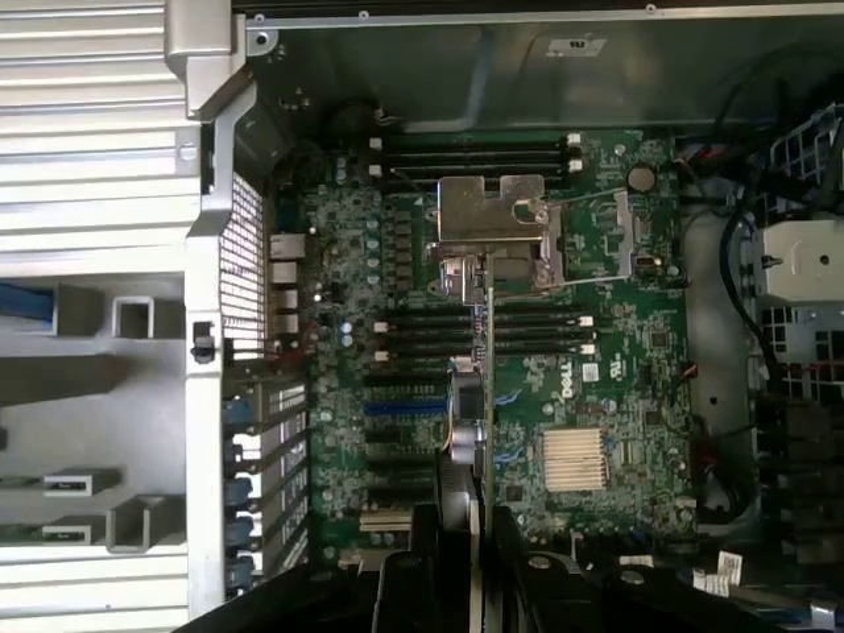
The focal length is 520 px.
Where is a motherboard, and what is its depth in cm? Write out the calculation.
Location: (594, 368)
Edges: (301, 352), (684, 328)
Size in the image = √((684 - 301)² + (352 - 328)²) = 384 px
Real size ≈ 28.9 cm
Distance from the camera = focal length · real size / size in the image = 520 · 28.9 / 384 = 39.1 cm
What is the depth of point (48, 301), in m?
0.367
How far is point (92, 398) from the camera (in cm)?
40.3
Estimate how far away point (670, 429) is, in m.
0.383
